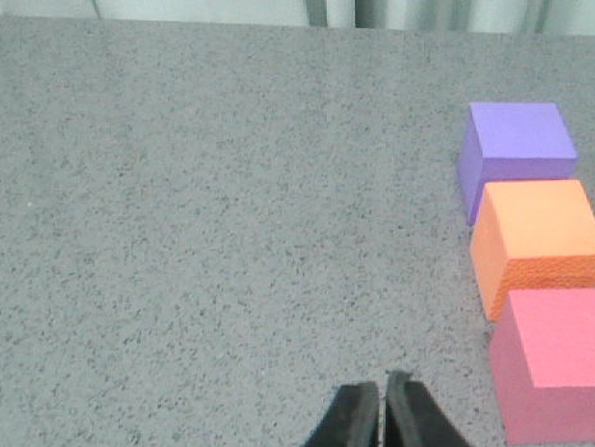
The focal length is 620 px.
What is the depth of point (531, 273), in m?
0.351
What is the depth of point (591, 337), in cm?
30.7
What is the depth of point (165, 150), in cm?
47.6
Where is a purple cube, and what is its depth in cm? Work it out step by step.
Pixel: (516, 141)
Edge pixels: (458, 169), (563, 125)
Span in pixels = √((563 − 458)² + (169 − 125)²) = 114 px
True span ≈ 7.7 cm
Distance from the camera = focal length × true span / span in pixels = 620 × 7.7 / 114 = 41.9 cm
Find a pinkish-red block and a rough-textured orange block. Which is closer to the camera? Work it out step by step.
Pinkish-red block: at (573, 373), depth ≈ 29.3 cm
Rough-textured orange block: at (536, 235), depth ≈ 35.1 cm
Comparison: 29.3 < 35.1
Answer: pinkish-red block
